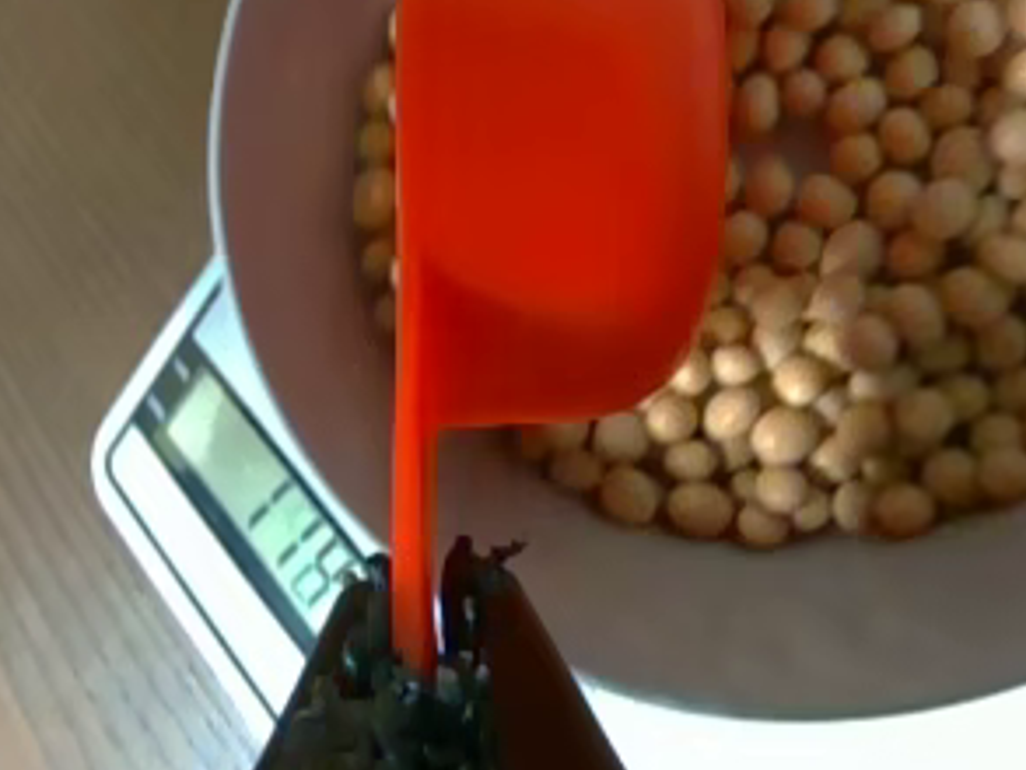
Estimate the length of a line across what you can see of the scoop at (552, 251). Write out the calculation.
True size ≈ 2.9 cm
Opposite edges: (398, 251), (717, 253)
Size in pixels = sqrt((717 - 398)^2 + (253 - 251)^2) = 319 px
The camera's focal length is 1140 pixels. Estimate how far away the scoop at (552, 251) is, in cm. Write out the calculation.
Depth = focal length * true size / size in pixels = 1140 * 2.9 / 319 = 10.4 cm
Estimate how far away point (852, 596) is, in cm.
12.4
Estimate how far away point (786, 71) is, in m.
0.144
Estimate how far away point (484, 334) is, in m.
0.098
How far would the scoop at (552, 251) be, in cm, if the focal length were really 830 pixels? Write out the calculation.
Depth = focal length * true size / size in pixels = 830 * 2.9 / 319 = 7.5 cm
